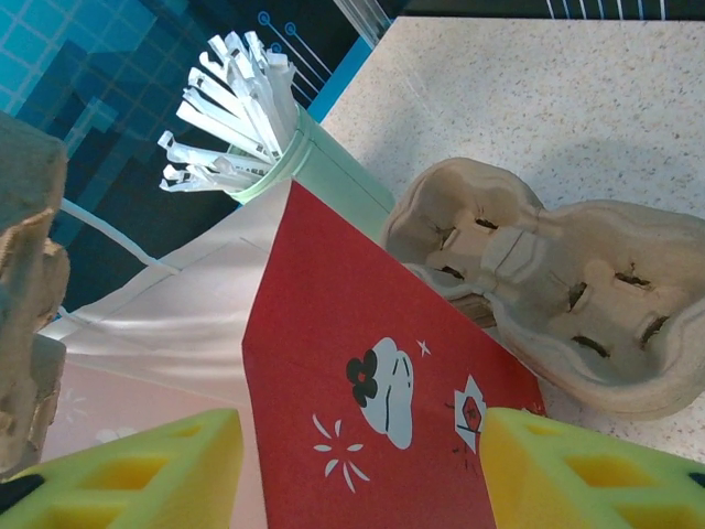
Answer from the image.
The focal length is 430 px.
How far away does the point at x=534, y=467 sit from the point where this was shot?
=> The point at x=534, y=467 appears at a camera distance of 67mm.
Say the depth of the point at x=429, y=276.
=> The distance between the lens and the point at x=429, y=276 is 302mm.
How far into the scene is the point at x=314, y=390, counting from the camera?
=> The image puts the point at x=314, y=390 at a depth of 128mm.
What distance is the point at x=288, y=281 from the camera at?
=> The estimated depth of the point at x=288, y=281 from the camera is 133mm.
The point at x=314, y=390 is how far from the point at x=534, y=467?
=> The distance separating the point at x=534, y=467 and the point at x=314, y=390 is roughly 73mm.
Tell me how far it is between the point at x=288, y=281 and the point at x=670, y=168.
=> distance from the point at x=288, y=281 to the point at x=670, y=168 is roughly 328mm
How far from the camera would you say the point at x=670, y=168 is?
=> The estimated depth of the point at x=670, y=168 from the camera is 320mm.
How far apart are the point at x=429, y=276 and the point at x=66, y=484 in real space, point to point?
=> A string stretched from the point at x=429, y=276 to the point at x=66, y=484 would measure 260mm.
